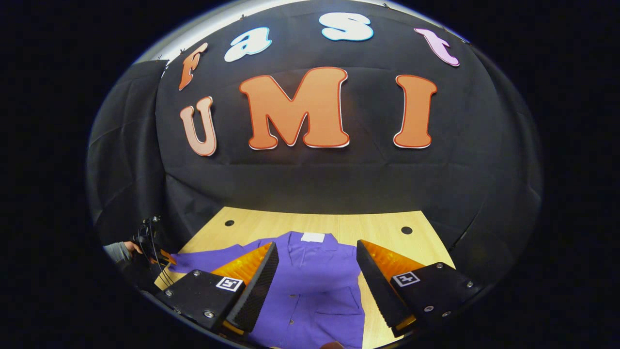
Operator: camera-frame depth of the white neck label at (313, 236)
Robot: 57.1 cm
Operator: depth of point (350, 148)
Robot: 48.8 cm
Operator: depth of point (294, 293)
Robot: 32.4 cm
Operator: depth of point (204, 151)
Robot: 56.3 cm
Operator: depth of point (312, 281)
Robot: 37.2 cm
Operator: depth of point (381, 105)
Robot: 38.1 cm
